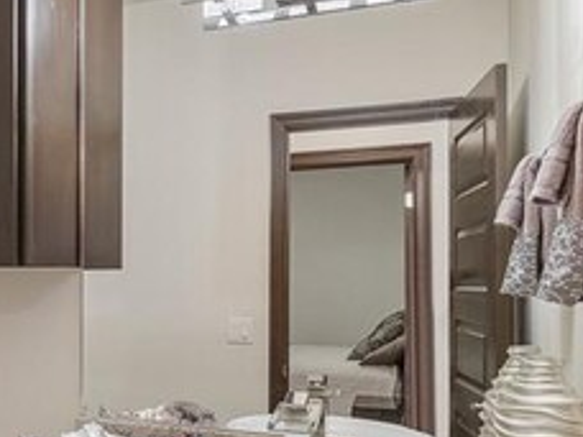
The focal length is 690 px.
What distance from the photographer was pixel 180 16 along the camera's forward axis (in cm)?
185

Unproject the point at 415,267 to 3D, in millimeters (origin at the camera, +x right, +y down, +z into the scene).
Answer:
(259, 119, 1741)

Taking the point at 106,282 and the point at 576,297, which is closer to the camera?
the point at 576,297

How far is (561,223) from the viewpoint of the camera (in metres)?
1.38

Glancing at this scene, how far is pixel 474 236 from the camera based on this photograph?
5.69ft

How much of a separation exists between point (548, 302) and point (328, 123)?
61cm

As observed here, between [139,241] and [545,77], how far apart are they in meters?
0.98

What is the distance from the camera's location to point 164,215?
1.82 meters

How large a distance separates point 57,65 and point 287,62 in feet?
1.83

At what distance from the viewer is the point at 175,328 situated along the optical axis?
1.79 metres

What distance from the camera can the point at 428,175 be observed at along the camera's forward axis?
1740mm

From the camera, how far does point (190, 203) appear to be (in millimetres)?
1810

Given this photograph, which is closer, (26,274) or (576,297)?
(576,297)

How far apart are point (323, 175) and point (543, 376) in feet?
2.07

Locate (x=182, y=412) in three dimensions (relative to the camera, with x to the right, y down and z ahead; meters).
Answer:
(-0.28, 0.50, 1.75)

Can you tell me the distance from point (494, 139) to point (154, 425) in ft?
3.38

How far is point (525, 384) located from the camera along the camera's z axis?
1.46 meters

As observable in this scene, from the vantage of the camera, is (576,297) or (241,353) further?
(241,353)

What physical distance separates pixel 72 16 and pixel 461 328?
119 centimetres

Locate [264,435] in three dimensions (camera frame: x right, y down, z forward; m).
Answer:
(-0.07, 0.53, 1.69)

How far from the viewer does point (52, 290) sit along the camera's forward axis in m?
1.84
